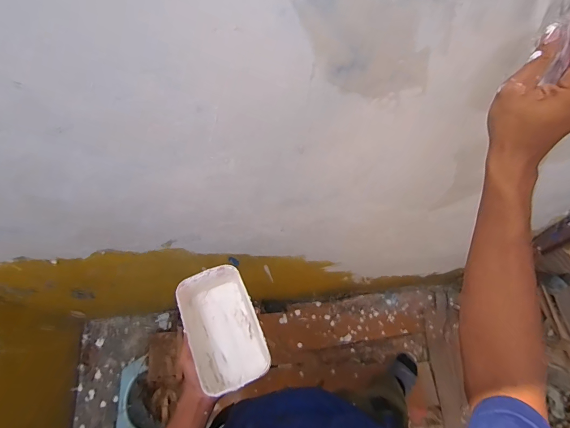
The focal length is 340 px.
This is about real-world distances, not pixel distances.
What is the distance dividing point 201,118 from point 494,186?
34.4 cm

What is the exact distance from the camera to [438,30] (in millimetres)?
368

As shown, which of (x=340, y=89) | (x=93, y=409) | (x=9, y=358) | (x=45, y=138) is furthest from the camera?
(x=93, y=409)

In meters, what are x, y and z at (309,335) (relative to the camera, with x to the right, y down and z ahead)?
(0.104, 0.508, 1.419)

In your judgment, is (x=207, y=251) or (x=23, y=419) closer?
(x=207, y=251)

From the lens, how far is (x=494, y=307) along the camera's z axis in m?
0.342

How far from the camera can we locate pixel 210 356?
558 millimetres

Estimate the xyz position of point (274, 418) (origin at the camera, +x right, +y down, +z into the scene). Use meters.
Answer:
(-0.017, 0.319, 0.531)

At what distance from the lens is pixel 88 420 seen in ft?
4.199

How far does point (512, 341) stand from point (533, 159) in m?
0.172

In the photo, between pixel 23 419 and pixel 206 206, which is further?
pixel 23 419

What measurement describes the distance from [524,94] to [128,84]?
392 mm

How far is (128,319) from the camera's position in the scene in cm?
146.3

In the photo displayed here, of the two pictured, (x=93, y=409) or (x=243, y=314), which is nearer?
(x=243, y=314)

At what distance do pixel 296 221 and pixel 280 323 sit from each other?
0.805 m

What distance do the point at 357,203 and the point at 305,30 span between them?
0.444 metres

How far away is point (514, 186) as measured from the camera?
317 mm

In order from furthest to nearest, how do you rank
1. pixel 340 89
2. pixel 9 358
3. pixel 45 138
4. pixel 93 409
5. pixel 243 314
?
pixel 93 409, pixel 9 358, pixel 243 314, pixel 45 138, pixel 340 89

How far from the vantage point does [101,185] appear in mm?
573

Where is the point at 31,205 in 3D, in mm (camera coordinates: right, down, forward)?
(-442, -14, 592)

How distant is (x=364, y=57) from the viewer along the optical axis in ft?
1.261

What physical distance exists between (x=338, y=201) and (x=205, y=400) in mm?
429

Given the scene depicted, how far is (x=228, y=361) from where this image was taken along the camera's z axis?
57.5 cm
